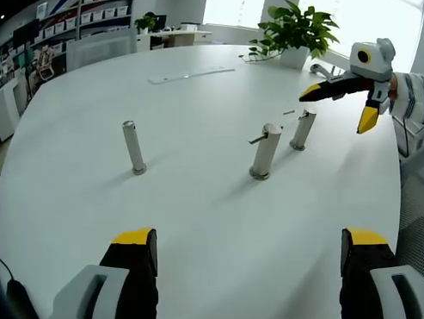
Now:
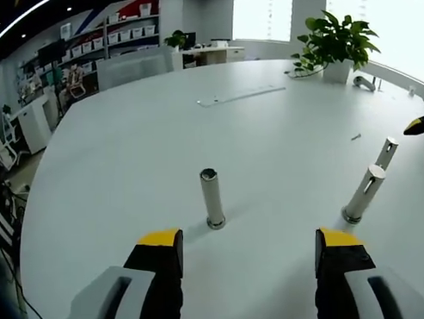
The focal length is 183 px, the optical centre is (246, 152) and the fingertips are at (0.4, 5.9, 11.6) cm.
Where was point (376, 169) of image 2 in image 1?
[273, 127]
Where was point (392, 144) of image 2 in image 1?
[309, 113]
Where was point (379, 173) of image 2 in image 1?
[275, 130]
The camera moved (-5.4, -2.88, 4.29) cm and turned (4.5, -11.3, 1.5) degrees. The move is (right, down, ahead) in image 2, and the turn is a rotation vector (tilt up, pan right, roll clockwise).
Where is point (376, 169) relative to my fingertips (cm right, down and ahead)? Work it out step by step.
Same point in image 1: (273, 127)
Lens distortion: too large to triangulate
Depth by eye: about 13.5 cm
Right of the camera: about 11.8 cm
Down from the camera: about 1.6 cm
Offset = (right, down, depth) - fingertips = (11.8, 1.6, 13.5) - (0.4, 5.9, 11.6) = (11.4, -4.3, 1.9) cm
Between the fingers? no
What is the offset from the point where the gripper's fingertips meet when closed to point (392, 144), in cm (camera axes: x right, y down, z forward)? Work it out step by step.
Same point in image 1: (309, 113)
Lens distortion: too large to triangulate
Depth by eye: about 17.7 cm
Right of the camera: about 18.6 cm
Down from the camera: about -1.0 cm
Offset = (right, down, depth) - fingertips = (18.6, -1.0, 17.7) - (0.4, 5.9, 11.6) = (18.2, -6.9, 6.1) cm
Between the fingers? no
